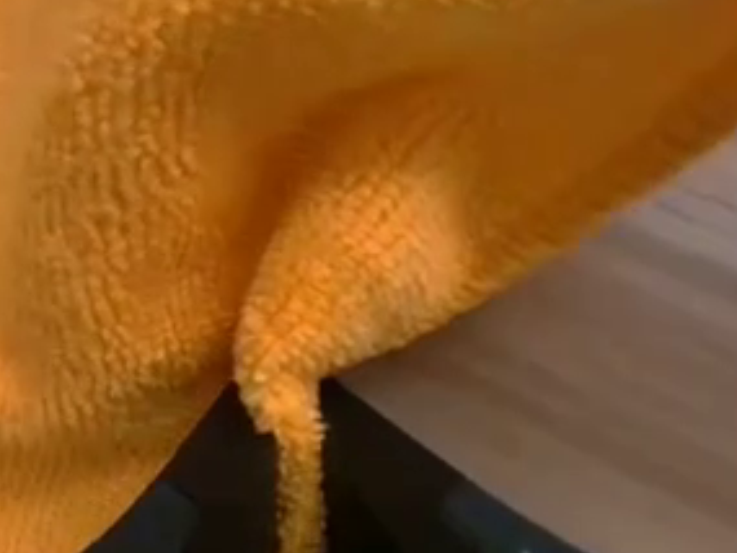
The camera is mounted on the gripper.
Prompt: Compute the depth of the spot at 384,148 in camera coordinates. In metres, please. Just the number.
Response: 0.102

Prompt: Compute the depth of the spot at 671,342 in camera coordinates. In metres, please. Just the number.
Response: 0.110

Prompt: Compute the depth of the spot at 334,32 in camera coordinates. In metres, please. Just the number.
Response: 0.100

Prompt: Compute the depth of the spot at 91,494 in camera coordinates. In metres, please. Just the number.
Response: 0.114

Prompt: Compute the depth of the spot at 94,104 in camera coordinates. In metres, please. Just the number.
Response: 0.100

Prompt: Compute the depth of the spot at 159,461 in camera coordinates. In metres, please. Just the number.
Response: 0.112

